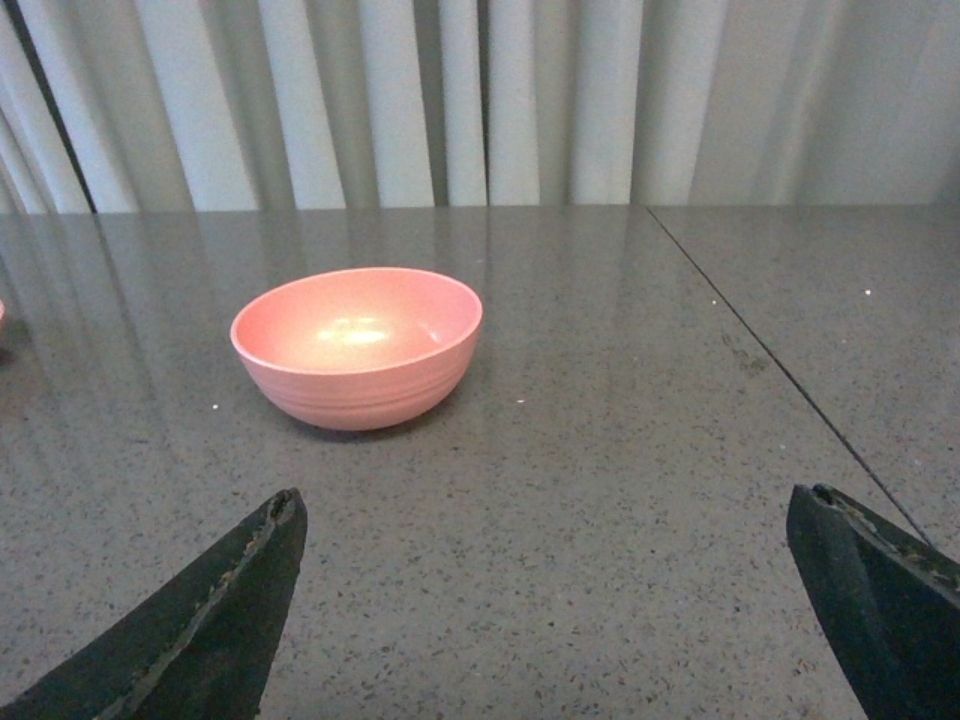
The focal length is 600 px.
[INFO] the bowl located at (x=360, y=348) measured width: 12.0 cm
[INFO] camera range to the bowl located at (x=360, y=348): 40.2 cm
